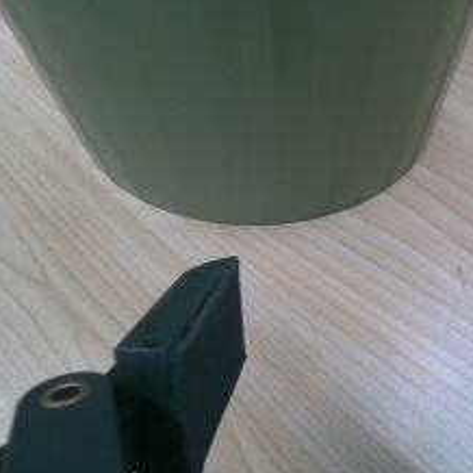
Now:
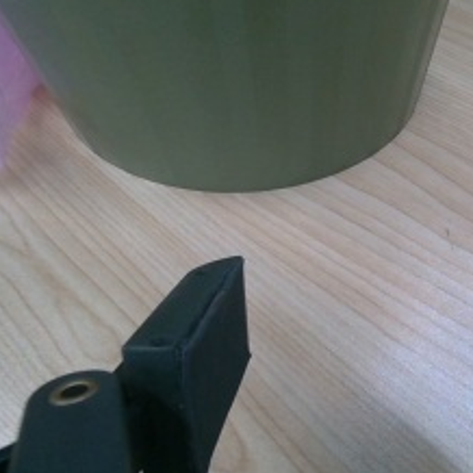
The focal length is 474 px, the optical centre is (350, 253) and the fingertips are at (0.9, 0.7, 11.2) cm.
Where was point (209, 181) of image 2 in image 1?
[224, 209]
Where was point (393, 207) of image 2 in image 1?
[406, 243]
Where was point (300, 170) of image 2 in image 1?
[315, 200]
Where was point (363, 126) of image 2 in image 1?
[379, 154]
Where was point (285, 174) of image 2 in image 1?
[300, 205]
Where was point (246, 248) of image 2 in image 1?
[261, 282]
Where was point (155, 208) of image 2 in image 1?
[171, 240]
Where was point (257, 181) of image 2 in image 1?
[272, 212]
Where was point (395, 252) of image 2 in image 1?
[408, 291]
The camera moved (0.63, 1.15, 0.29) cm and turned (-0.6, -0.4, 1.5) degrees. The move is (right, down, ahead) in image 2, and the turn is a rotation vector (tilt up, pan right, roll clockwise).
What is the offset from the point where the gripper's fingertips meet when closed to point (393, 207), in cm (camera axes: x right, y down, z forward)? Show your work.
Same point in image 1: (406, 243)
Lens distortion: small
With the camera's turn undone = (406, 243) rotated by (0.6, 0.4, -1.5) degrees = (409, 237)
Disparity in y = 237 - 207 = 30 px
Pixels from centre = 237 - 253 = -16 px
Depth = (focal length * move down - pixels from centre * move ahead) / disparity = (474 * 1.15 - (-16) * 0.29) / 30 = (545.1 - (-4.64)) / 30 = 549.74 / 30 = 18.3 cm
Right of the camera = (x - centre x) * depth / focal length = (393 - 350) * 18.3 / 474 = 1.7 cm
Down from the camera = (y - centre y) * depth / focal length = (207 - 253) * 18.3 / 474 = -1.8 cm
Offset = (right, down, depth) - fingertips = (1.7, -1.8, 18.3) - (0.9, 0.7, 11.2) = (0.8, -2.5, 7.1) cm
Between the fingers? no
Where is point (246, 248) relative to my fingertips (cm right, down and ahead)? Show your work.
Same point in image 1: (261, 282)
Lens distortion: small
With the camera's turn undone = (261, 282) rotated by (0.6, 0.4, -1.5) degrees = (265, 279)
Disparity in y = 279 - 248 = 31 px
Pixels from centre = 279 - 253 = 26 px
Depth = (focal length * move down - pixels from centre * move ahead) / disparity = (474 * 1.15 - 26 * 0.29) / 31 = (545.1 - 7.54) / 31 = 537.56 / 31 = 17.3 cm
Right of the camera = (x - centre x) * depth / focal length = (246 - 350) * 17.3 / 474 = -3.8 cm
Down from the camera = (y - centre y) * depth / focal length = (248 - 253) * 17.3 / 474 = -0.2 cm
Offset = (right, down, depth) - fingertips = (-3.8, -0.2, 17.3) - (0.9, 0.7, 11.2) = (-4.7, -0.9, 6.1) cm
Between the fingers? no
